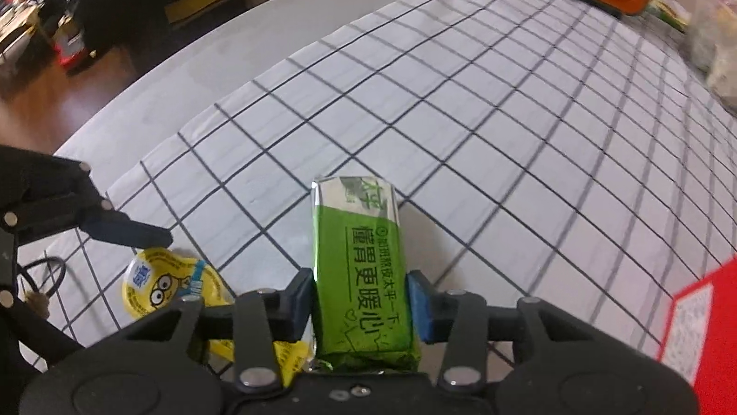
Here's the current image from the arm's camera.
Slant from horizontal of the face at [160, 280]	8°
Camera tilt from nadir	29°
